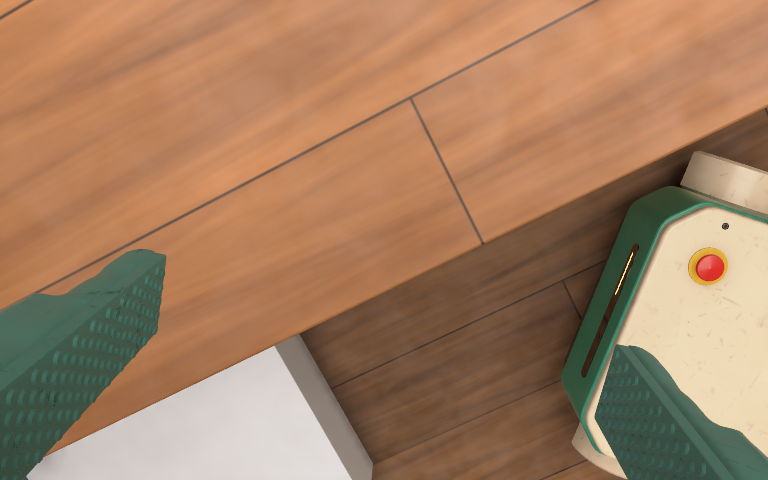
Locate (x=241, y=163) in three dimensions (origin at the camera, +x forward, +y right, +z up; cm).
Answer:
(34.7, -6.9, 3.7)

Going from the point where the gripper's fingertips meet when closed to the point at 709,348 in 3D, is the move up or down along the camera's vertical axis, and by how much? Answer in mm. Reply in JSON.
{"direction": "down", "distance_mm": 109}

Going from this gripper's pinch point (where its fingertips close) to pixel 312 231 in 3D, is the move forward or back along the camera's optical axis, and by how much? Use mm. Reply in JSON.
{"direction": "forward", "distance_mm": 147}

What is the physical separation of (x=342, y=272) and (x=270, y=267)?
3.6 centimetres

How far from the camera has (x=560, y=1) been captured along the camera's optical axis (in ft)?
1.068

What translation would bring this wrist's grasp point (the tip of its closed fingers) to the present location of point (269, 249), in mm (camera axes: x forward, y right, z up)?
(150, -57, 23)

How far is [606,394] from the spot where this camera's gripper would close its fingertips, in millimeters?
65

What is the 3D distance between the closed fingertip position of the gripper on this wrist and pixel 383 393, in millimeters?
991

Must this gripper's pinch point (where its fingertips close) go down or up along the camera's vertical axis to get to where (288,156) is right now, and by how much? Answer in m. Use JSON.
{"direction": "up", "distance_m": 0.068}

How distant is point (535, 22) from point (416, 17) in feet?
0.178

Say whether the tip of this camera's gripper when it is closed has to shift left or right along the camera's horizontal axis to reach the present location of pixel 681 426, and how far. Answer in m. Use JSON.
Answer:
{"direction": "right", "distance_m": 0.065}

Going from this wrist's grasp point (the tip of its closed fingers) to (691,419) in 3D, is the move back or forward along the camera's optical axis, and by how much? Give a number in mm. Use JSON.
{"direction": "back", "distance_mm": 45}

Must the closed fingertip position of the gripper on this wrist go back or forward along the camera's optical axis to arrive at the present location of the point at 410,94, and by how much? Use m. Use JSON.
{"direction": "forward", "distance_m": 0.131}

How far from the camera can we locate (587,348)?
3.261 feet

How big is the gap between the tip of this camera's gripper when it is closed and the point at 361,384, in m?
0.986

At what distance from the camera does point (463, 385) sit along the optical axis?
3.819 ft

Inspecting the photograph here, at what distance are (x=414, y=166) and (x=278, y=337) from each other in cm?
11.1

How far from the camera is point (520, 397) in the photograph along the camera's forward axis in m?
1.165

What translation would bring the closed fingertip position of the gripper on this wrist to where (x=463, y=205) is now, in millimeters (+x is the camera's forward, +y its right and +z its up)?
(142, 38, 45)

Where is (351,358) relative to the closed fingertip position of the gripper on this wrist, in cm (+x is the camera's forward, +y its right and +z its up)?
(95.4, -5.3, -16.3)
